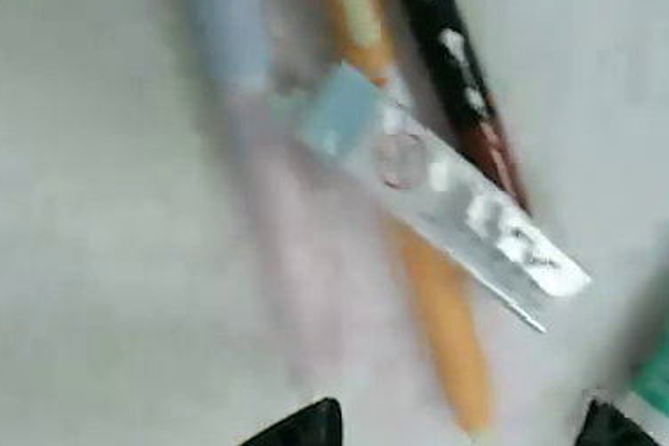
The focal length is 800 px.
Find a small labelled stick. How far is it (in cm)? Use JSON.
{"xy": [443, 206], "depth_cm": 14.8}
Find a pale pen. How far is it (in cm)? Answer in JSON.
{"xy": [225, 29], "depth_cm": 15.2}
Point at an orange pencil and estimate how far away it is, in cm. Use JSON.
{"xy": [429, 280], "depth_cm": 16.8}
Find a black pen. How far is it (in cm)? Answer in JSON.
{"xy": [439, 59], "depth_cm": 15.5}
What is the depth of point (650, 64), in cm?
16.5
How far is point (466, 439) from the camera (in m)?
0.18
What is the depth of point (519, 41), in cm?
16.1
